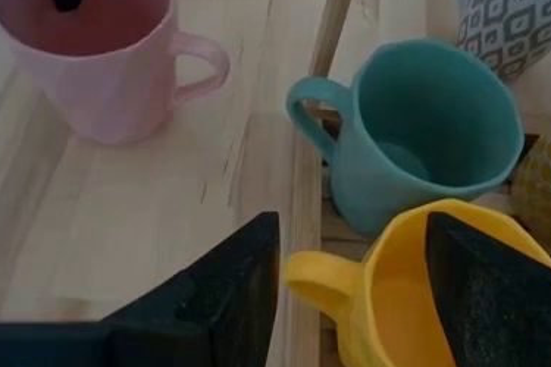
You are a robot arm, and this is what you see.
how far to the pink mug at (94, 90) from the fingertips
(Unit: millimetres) around 189 mm
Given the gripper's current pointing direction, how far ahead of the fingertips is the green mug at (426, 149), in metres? around 0.198 m
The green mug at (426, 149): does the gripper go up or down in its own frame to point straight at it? down
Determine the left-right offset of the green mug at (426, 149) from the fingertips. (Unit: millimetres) 60 mm to the right
